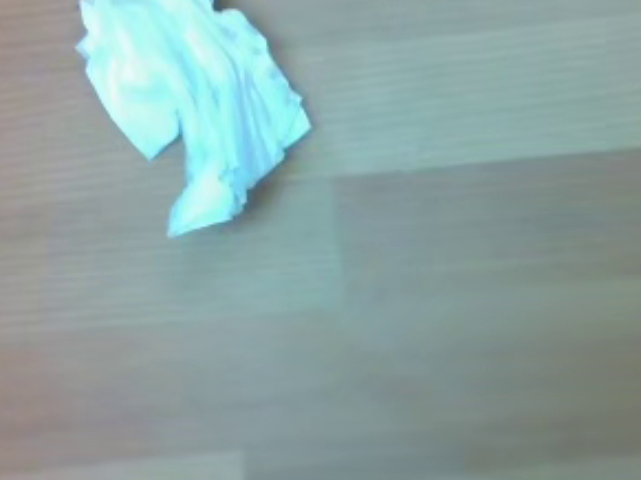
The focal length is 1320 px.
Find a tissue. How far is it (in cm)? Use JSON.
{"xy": [183, 69], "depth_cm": 42.4}
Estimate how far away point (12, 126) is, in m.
0.442
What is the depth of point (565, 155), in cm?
43.7
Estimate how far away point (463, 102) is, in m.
0.437
